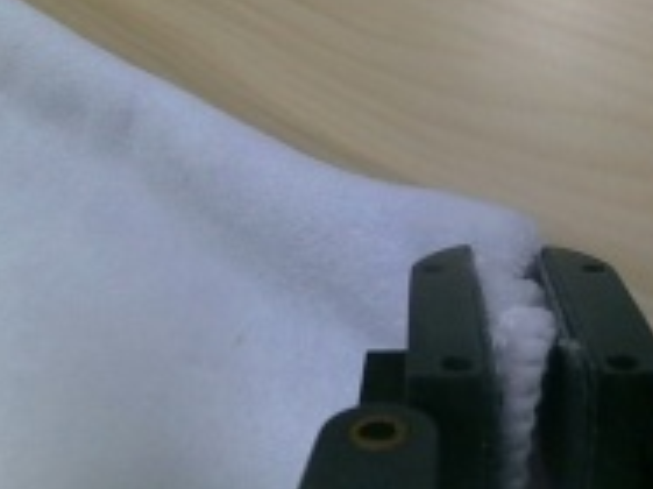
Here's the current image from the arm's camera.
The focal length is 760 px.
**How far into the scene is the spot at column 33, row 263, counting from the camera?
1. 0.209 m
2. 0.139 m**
1

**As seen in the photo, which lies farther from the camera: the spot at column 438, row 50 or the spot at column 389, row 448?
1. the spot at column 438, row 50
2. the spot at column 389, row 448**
1

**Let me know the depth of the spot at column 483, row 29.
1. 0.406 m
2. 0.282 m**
2

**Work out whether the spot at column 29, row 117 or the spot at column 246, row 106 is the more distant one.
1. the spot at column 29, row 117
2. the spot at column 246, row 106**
2

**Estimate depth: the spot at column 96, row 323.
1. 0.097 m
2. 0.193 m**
2

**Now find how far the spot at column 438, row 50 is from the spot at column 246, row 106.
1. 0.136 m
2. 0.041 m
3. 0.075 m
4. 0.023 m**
3

